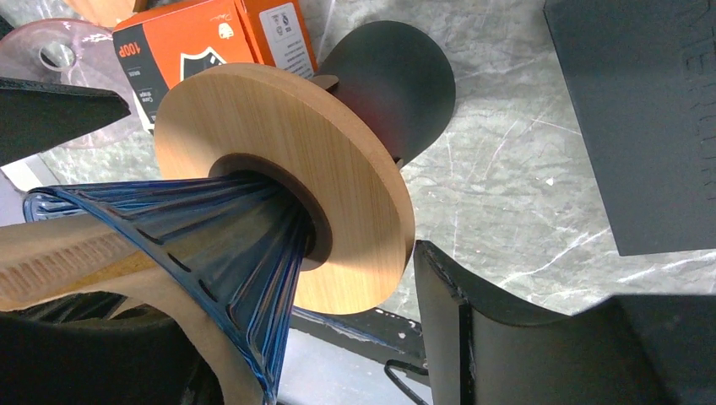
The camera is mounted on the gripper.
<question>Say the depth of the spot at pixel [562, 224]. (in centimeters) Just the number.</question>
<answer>26.1</answer>
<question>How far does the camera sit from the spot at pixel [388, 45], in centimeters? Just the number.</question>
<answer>21.6</answer>
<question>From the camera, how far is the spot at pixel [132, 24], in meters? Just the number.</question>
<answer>0.249</answer>
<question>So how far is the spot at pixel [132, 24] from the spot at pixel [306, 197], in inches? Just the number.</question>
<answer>8.5</answer>
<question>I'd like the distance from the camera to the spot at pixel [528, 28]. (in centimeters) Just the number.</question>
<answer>20.0</answer>
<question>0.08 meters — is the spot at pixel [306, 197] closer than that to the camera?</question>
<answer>no</answer>
